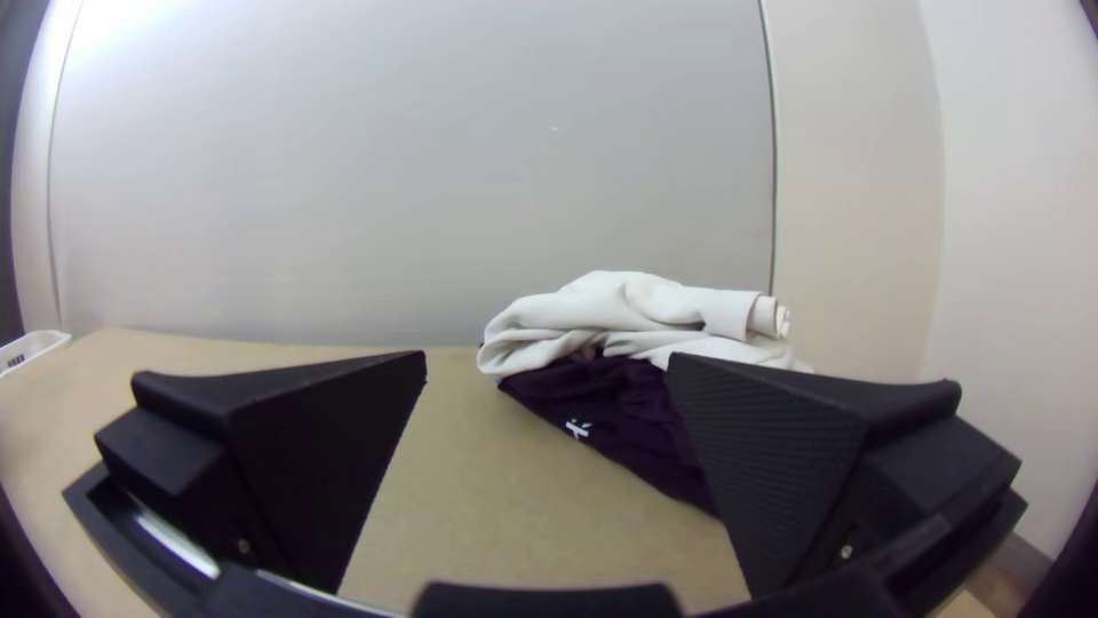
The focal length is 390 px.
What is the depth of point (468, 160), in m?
0.576
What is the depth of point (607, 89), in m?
0.598
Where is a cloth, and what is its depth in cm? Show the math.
Position in the image: (630, 314)
Endpoints: (637, 272), (640, 358)
Span in the image = √((640 − 637)² + (358 − 272)²) = 86 px
Physical span ≈ 7.0 cm
Depth = focal length × physical span ÷ span in the image = 390 × 7.0 ÷ 86 = 31.7 cm
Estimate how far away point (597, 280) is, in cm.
34.1
